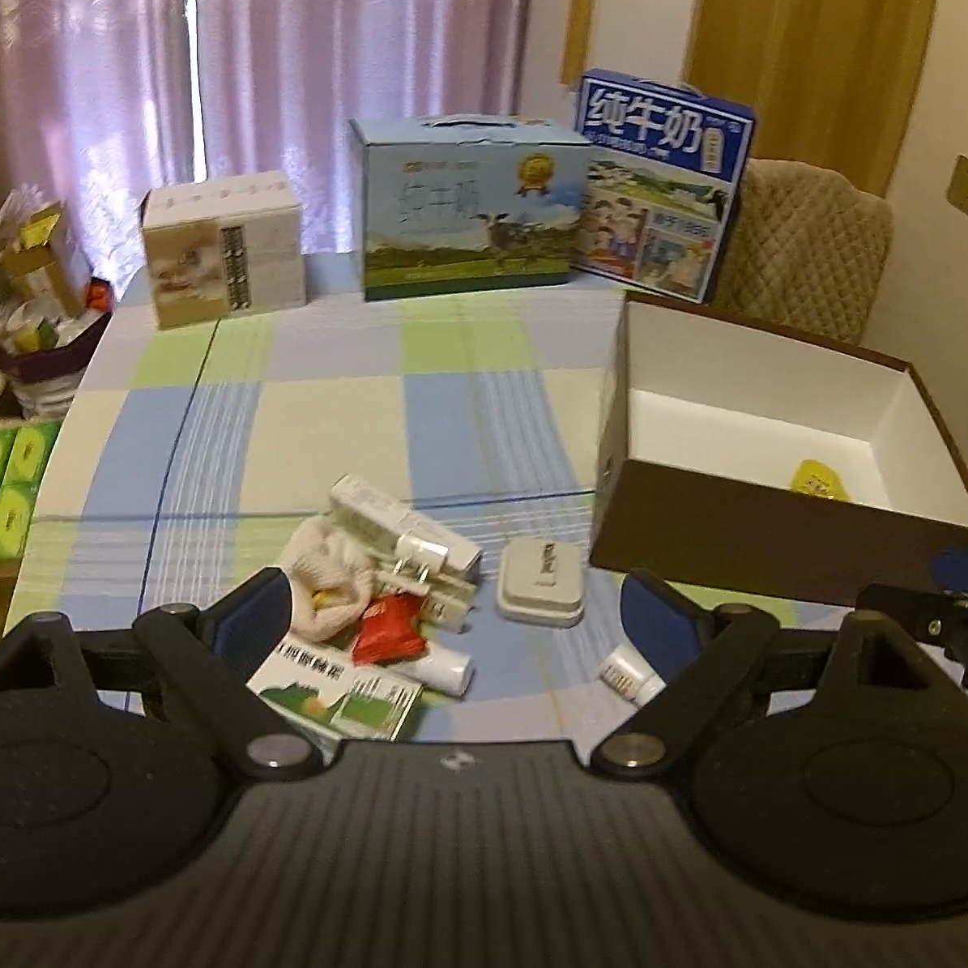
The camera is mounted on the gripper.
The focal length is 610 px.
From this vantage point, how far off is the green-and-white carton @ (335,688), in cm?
The depth is 33.9 centimetres.
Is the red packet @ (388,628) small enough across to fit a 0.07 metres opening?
Yep
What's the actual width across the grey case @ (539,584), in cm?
The grey case @ (539,584): about 6.2 centimetres.
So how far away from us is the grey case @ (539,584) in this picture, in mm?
Approximately 413 millimetres.
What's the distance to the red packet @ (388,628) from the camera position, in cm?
Its depth is about 36.4 centimetres.
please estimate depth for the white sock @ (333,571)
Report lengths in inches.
Maybe 14.6 inches.
